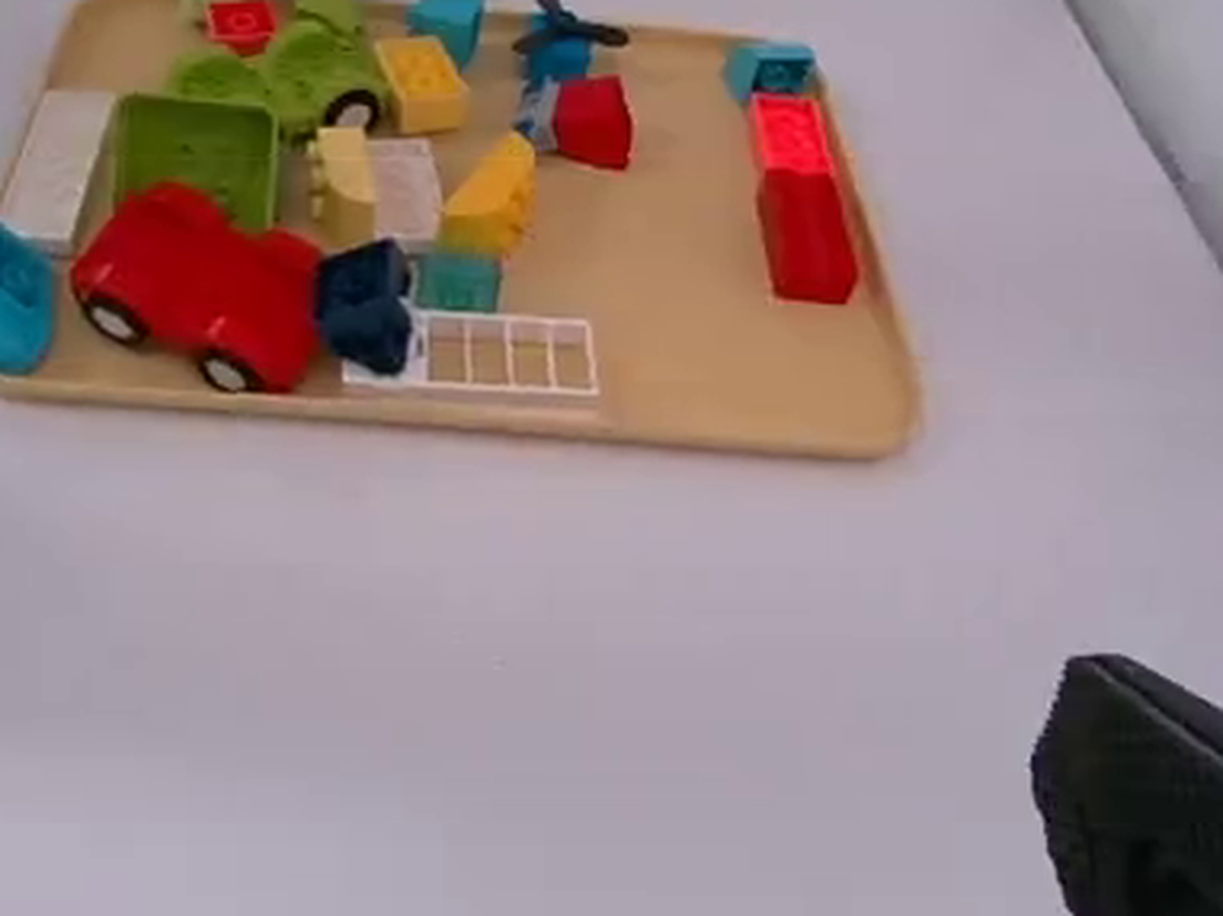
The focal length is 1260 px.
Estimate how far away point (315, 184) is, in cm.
52.0
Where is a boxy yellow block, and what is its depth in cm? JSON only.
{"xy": [430, 91], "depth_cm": 57.9}
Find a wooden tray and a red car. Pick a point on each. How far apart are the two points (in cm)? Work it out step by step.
Wooden tray: pixel (645, 251), depth ≈ 55.1 cm
Red car: pixel (174, 277), depth ≈ 46.2 cm
Difference in the image plane ≈ 18.7 cm
Depth difference = 55.1 - 46.2 = 8.9 cm
Distance = √(difference in the image plane² + depth difference²) = √(18.7² + 8.9²) = 20.7 cm
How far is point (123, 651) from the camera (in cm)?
40.0
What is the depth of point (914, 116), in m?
0.646
